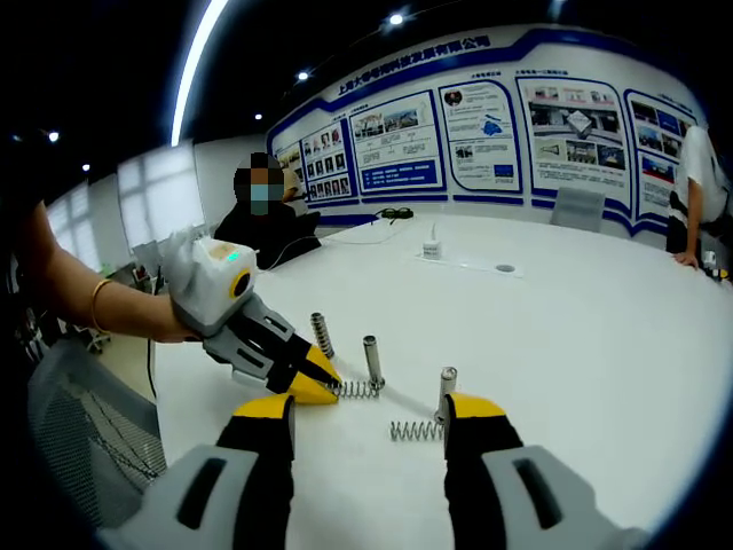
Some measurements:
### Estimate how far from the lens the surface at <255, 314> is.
approx. 21.9 centimetres

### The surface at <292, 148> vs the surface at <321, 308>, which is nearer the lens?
the surface at <321, 308>

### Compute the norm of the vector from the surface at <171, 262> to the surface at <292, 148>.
approx. 422.6 centimetres

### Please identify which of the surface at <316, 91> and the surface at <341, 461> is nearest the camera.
the surface at <341, 461>

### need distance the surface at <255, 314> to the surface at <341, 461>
approx. 15.7 centimetres

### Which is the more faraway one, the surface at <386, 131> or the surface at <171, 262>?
the surface at <386, 131>

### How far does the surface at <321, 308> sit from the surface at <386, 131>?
approx. 256.8 centimetres

